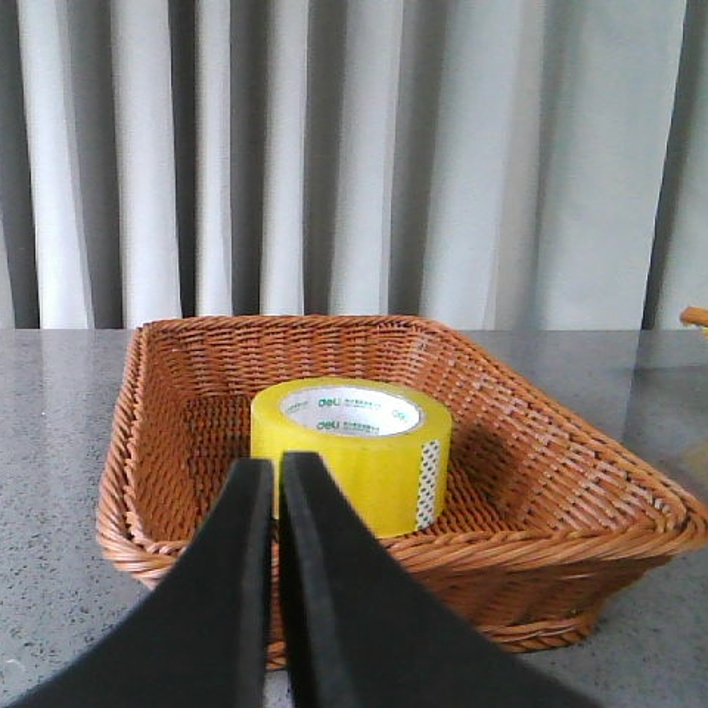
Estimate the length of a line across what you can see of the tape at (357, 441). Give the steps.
Actual span ~ 10.0 cm
Edges: (250, 446), (446, 464)
Span in pixels = sqrt((446 - 250)**2 + (464 - 446)**2) = 197 px
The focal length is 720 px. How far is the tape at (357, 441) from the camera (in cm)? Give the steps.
Depth = focal length * actual span / span in pixels = 720 * 10.0 / 197 = 36.5 cm
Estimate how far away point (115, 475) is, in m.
0.30
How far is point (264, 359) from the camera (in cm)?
53.9
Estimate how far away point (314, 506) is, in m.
0.09
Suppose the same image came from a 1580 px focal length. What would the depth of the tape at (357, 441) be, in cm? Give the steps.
Depth = focal length * actual span / span in pixels = 1580 * 10.0 / 197 = 80.2 cm
